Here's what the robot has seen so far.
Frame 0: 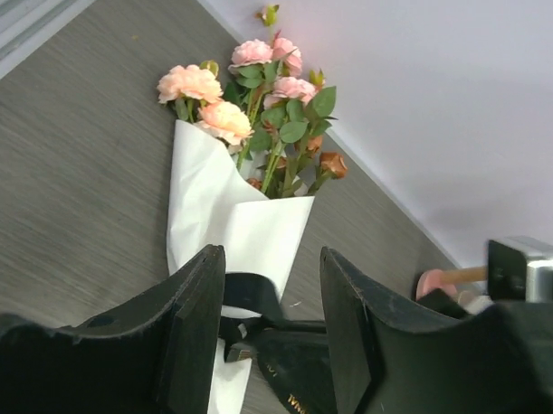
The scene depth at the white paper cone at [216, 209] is 39.9 cm.
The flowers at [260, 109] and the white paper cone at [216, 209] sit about 20.3 cm from each other.
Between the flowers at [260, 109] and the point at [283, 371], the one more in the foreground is the point at [283, 371].
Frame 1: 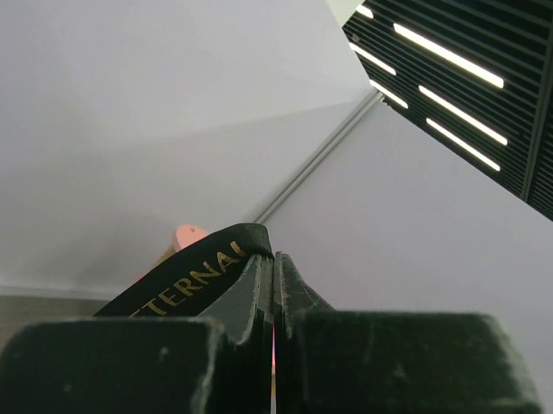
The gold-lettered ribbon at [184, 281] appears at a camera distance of 15.9 cm.
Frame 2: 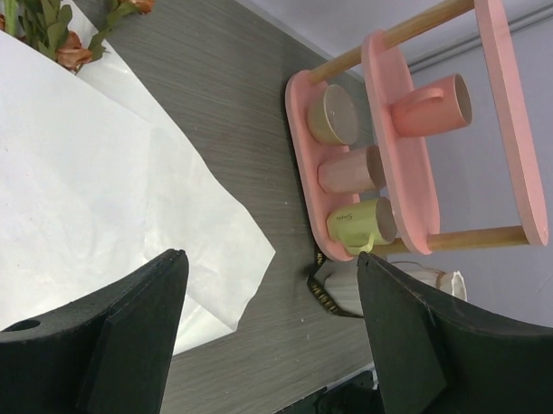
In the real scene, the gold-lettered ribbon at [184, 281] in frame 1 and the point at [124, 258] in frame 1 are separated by 87.9 cm, point to point.
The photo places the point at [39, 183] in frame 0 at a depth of 33.4 cm.
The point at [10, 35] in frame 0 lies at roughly 35.3 cm from the camera.
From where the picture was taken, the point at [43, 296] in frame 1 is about 82.4 cm away.
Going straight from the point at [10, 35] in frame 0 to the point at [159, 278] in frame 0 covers 28.5 cm.
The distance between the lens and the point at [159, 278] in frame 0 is 38.5 cm.
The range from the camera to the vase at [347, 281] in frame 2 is 66.5 cm.
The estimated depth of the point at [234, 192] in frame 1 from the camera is 103.4 cm.
